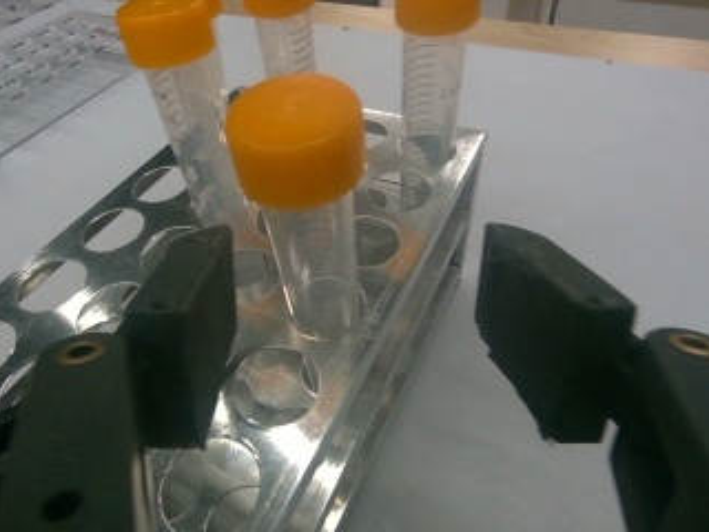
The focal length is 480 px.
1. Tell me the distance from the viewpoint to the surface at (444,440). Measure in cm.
~16.7 centimeters
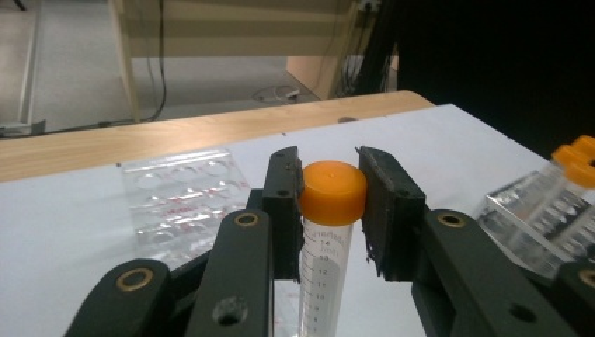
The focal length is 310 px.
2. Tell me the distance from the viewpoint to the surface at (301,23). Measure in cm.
~157.0 centimeters
